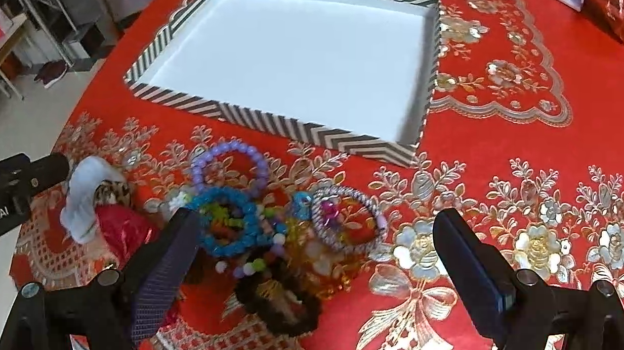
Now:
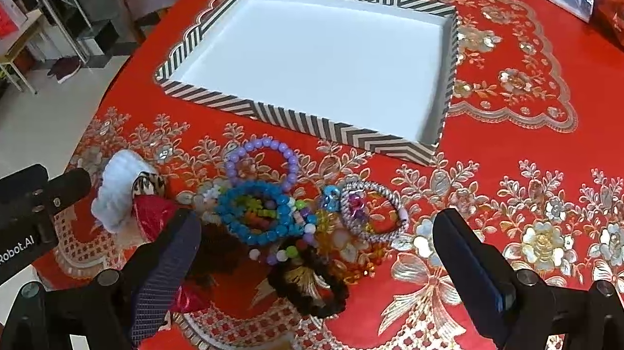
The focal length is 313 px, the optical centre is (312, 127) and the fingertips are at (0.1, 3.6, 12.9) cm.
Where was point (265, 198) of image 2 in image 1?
[232, 206]
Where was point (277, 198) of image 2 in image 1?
[244, 206]
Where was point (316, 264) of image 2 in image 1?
[286, 278]
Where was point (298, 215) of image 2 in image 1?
[266, 225]
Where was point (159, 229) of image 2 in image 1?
[121, 240]
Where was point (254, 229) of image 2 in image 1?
[221, 239]
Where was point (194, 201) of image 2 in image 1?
[161, 209]
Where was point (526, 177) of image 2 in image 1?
[517, 177]
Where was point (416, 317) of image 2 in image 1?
[397, 334]
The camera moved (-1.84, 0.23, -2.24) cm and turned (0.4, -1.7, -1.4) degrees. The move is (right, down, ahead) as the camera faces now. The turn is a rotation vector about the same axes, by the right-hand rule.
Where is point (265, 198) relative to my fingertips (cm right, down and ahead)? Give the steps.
Same point in image 1: (232, 206)
Lens distortion: too large to triangulate
Depth ≈ 27.0 cm
Right of the camera ≈ -4.2 cm
Down from the camera ≈ 6.4 cm
Offset = (right, down, depth) - fingertips = (-4.2, 6.4, 27.0) - (0.1, 3.6, 12.9) = (-4.3, 2.8, 14.1) cm
Between the fingers? no
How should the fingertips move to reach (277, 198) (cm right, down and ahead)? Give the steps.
Same point in image 1: (244, 206)
Lens distortion: too large to triangulate
Depth ≈ 25.9 cm
Right of the camera ≈ -3.0 cm
Down from the camera ≈ 6.0 cm
Offset = (right, down, depth) - fingertips = (-3.0, 6.0, 25.9) - (0.1, 3.6, 12.9) = (-3.1, 2.4, 13.0) cm
Between the fingers? no
